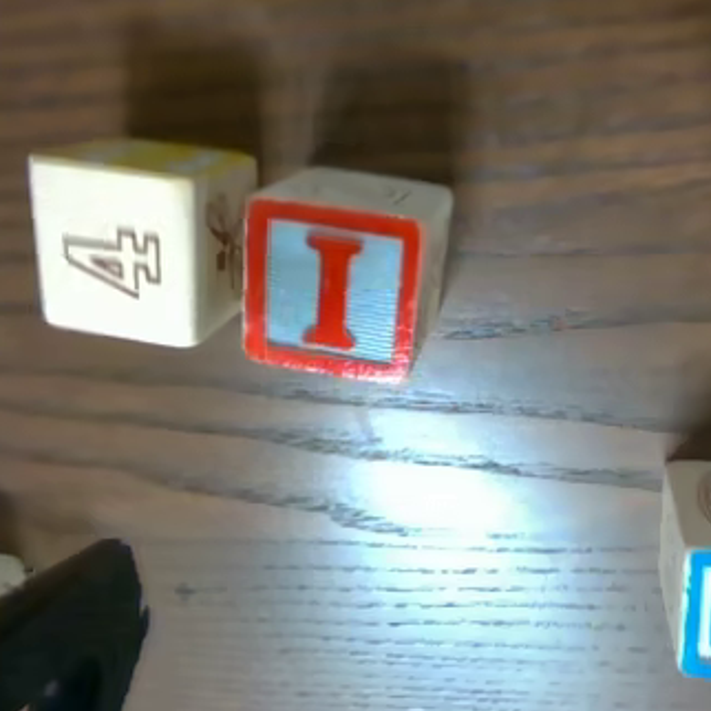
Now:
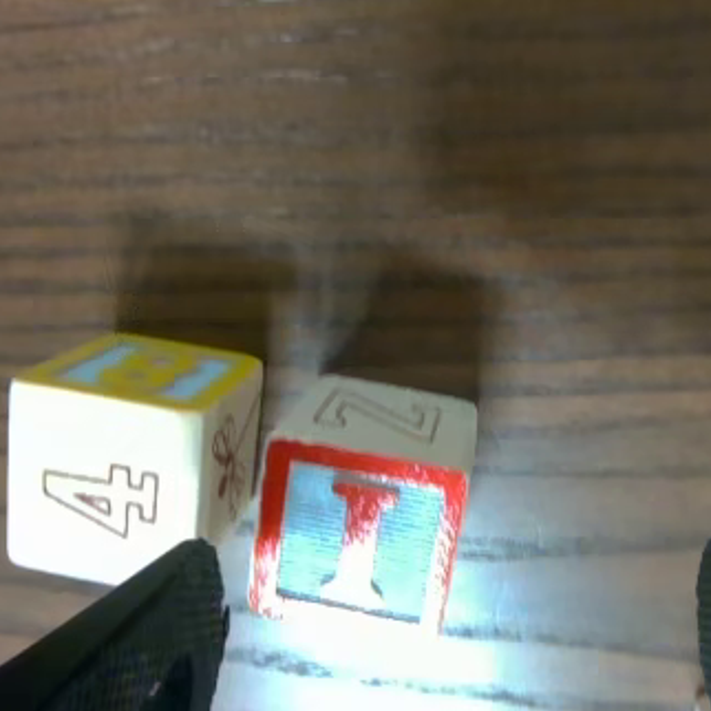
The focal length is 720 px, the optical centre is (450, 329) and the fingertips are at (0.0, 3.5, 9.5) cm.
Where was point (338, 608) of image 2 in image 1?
[318, 354]
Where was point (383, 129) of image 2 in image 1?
out of view
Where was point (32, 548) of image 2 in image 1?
[63, 310]
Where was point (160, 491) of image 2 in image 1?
[161, 253]
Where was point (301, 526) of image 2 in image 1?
[282, 280]
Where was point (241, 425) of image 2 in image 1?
[235, 209]
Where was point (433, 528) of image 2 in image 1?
[398, 278]
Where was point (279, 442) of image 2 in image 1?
[257, 202]
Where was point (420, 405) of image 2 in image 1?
[395, 186]
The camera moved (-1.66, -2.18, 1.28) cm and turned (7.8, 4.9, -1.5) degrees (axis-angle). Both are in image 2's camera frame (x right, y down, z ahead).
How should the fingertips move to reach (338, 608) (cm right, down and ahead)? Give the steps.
In image 1: (318, 354)
Lens distortion: small
Corrected for the turn = (318, 354) rotated by (-7.8, -4.9, 1.5) degrees = (249, 450)
Disparity in y = 450 - 608 = -158 px
Pixels from centre = 450 - 329 = 121 px
Depth = (focal length · move down - pixels from centre · move ahead) / disparity = (720 · (-2.18) - 121 · 1.28) / (-158) = (-1569.6 - 154.88) / (-158) = -1724.48 / (-158) = 10.9 cm
Right of the camera = (x - centre x) · depth / focal length = (338 - 450) · 10.9 / 720 = -1.7 cm
Down from the camera = (y - centre y) · depth / focal length = (608 - 329) · 10.9 / 720 = 4.2 cm
From the fingertips = (right, down, depth) - fingertips = (-1.7, 4.2, 10.9) - (0.0, 3.5, 9.5) = (-1.7, 0.7, 1.4) cm
Would closing now pinch that exact spot? maybe
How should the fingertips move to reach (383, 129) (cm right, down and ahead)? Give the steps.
In image 1: out of view, so can't triangulate
Depth by eye ≈ 12.2 cm
Right of the camera = (x - centre x) · depth / focal length = (383 - 450) · 12.2 / 720 = -1.1 cm
Down from the camera = (y - centre y) · depth / focal length = (129 - 329) · 12.2 / 720 = -3.4 cm
From the fingertips = (right, down, depth) - fingertips = (-1.1, -3.4, 12.2) - (0.0, 3.5, 9.5) = (-1.1, -6.9, 2.7) cm
Would closing now pinch that exact spot? no
